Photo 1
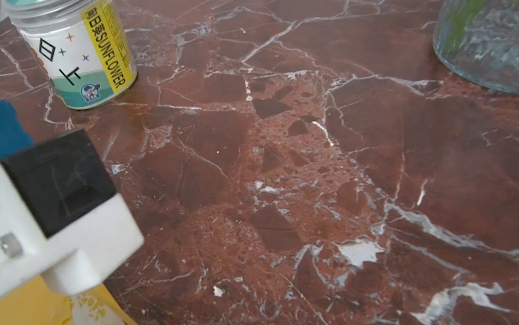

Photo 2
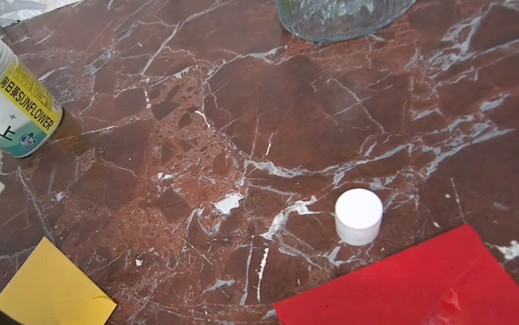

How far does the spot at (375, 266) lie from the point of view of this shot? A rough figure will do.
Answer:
From the lens, the spot at (375, 266) is about 18 centimetres away.
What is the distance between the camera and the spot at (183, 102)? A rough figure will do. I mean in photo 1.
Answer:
Seen from the camera, the spot at (183, 102) lies at a depth of 27 centimetres.
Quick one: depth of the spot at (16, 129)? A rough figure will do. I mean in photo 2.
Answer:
From the lens, the spot at (16, 129) is about 29 centimetres away.
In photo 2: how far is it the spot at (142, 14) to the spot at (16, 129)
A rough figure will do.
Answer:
distance from the spot at (142, 14) to the spot at (16, 129) is roughly 22 centimetres
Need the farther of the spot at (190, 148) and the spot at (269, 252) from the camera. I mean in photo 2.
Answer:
Ranking the spot at (190, 148) and the spot at (269, 252) by depth, the farther comes out as the spot at (190, 148).
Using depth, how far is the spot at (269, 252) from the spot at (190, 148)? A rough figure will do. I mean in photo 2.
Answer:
The Euclidean distance from the spot at (269, 252) to the spot at (190, 148) measures 11 centimetres.
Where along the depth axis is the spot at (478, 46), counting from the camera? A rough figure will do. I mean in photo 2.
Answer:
As far as I can tell, the spot at (478, 46) is 26 centimetres from the camera.
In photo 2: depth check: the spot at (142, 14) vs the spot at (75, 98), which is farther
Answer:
Out of the spot at (142, 14) and the spot at (75, 98), the one further from the camera is the spot at (142, 14).
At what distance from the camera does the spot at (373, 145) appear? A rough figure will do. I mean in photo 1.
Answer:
Relative to the camera, the spot at (373, 145) sits at a depth of 23 centimetres.
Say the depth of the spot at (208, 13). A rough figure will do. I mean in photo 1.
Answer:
As far as I can tell, the spot at (208, 13) is 38 centimetres from the camera.
